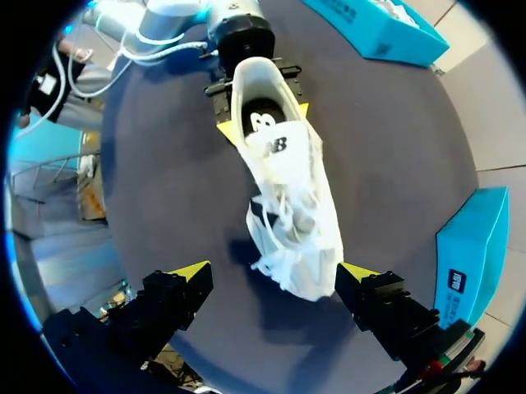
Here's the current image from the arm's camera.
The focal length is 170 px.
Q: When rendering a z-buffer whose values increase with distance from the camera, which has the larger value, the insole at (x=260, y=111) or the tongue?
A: the insole
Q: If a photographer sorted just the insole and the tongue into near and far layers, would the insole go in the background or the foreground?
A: the background
